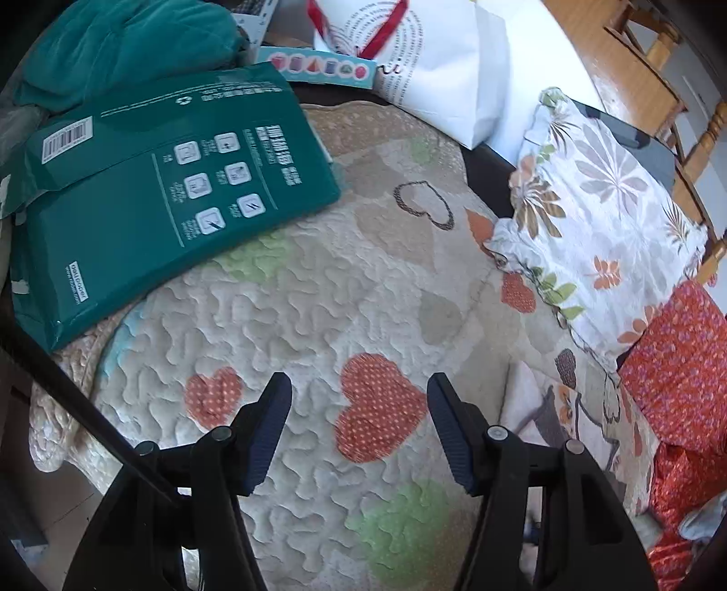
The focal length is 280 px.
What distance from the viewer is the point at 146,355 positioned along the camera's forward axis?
152 millimetres

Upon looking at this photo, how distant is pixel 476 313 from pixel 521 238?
0.655 feet

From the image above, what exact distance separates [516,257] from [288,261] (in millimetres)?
363

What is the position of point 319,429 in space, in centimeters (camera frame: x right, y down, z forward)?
(-2.9, 8.9, 18.5)

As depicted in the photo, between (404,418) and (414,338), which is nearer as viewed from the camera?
(404,418)

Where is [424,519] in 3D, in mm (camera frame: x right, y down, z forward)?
(51, 172, 170)

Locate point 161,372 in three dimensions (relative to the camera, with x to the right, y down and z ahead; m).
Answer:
(-0.136, 0.047, 0.153)

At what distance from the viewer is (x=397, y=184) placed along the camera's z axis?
1.287 feet

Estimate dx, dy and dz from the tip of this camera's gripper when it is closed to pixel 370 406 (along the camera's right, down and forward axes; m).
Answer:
(0.008, 0.046, 0.080)

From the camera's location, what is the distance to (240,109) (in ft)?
0.67

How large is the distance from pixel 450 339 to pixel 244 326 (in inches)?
8.01

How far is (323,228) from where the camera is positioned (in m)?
0.28

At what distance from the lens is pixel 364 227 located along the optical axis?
12.11 inches

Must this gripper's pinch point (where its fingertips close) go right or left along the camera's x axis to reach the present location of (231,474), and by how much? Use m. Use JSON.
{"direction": "left", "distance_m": 0.035}

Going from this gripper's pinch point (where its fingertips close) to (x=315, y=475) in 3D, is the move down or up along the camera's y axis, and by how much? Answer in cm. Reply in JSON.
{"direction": "down", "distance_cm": 8.3}

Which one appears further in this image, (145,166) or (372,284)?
(372,284)

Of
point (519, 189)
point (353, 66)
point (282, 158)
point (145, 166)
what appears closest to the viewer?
point (145, 166)

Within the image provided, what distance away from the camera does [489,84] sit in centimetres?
37.7

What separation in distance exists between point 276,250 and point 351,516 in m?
0.23

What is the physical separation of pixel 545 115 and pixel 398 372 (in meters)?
0.56

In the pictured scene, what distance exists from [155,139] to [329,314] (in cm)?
22.0

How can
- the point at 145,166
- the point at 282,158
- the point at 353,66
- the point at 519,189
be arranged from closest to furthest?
the point at 145,166
the point at 282,158
the point at 353,66
the point at 519,189

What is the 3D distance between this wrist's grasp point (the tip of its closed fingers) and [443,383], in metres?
0.04

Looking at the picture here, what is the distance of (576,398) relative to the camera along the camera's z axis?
1.091ft

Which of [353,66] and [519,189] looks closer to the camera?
[353,66]

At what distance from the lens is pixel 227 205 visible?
0.20m

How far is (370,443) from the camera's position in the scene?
19.3 cm
